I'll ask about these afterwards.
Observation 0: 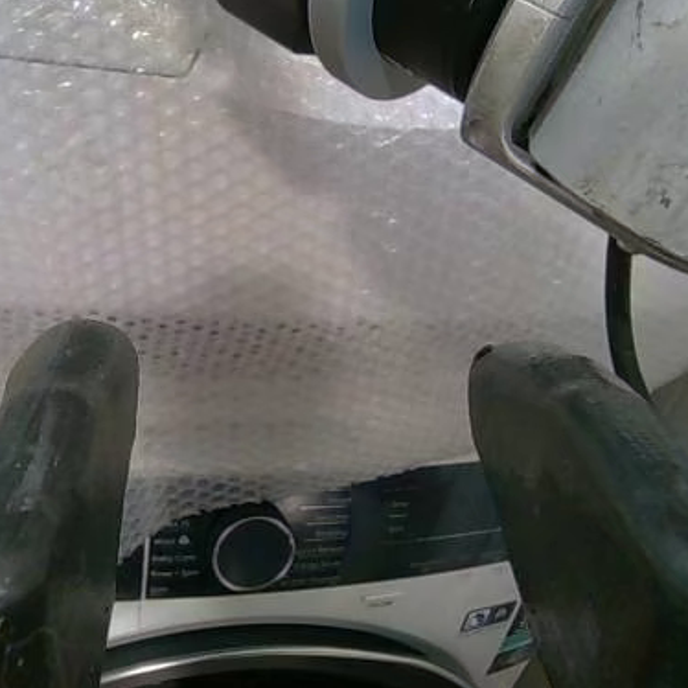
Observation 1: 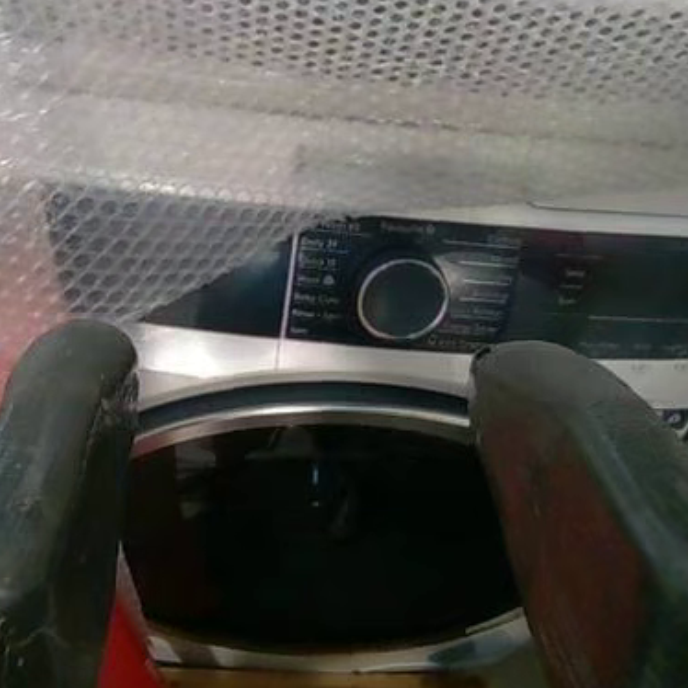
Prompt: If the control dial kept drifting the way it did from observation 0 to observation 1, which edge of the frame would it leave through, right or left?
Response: right

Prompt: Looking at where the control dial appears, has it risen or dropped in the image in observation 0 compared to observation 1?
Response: dropped

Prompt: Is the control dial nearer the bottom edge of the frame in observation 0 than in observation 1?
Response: yes

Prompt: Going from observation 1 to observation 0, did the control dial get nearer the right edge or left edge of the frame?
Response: left edge

